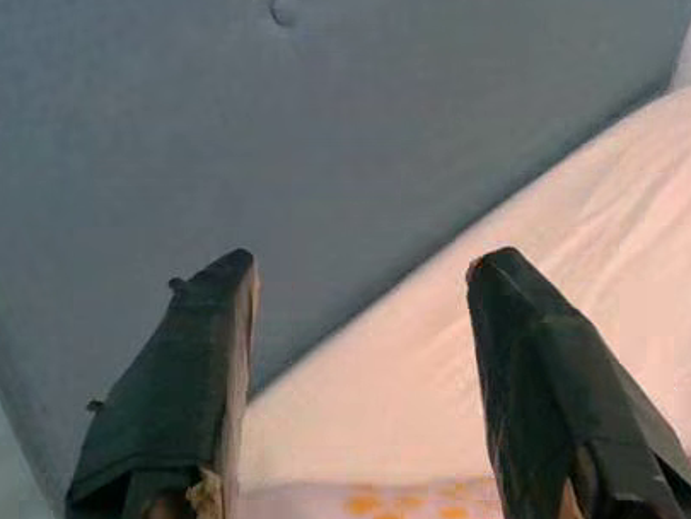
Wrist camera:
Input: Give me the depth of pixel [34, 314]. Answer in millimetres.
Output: About 382 mm.
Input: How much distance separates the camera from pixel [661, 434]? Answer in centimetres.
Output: About 7.5 cm.
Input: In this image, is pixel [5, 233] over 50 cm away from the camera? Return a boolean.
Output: False
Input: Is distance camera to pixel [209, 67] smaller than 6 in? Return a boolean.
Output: False
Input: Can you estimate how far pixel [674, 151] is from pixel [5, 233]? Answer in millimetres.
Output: About 679 mm.
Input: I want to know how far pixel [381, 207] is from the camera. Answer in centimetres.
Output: About 56.5 cm.
